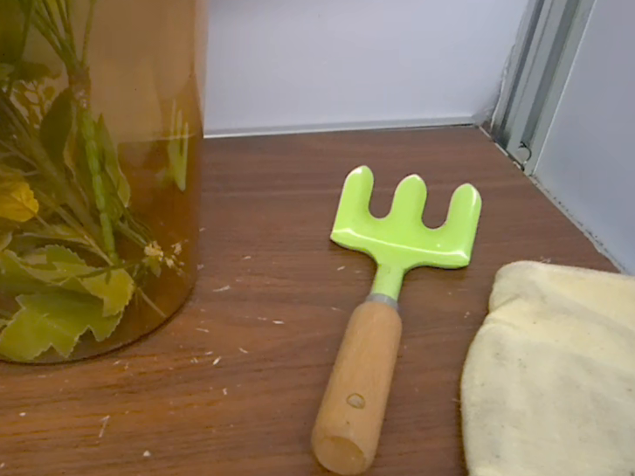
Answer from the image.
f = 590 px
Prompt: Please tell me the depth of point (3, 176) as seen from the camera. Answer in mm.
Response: 198

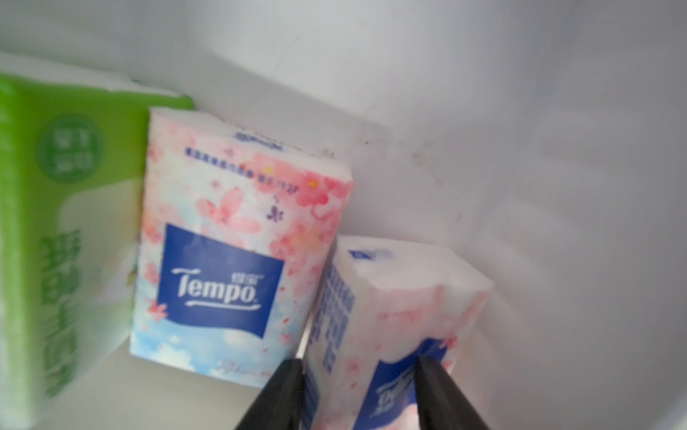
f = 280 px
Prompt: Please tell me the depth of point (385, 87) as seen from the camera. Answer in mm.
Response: 97

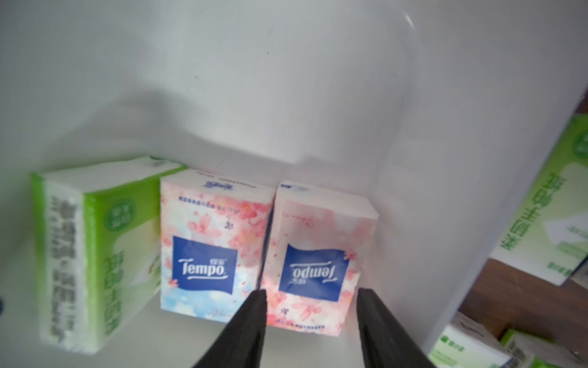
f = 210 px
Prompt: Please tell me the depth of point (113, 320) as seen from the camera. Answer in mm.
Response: 97

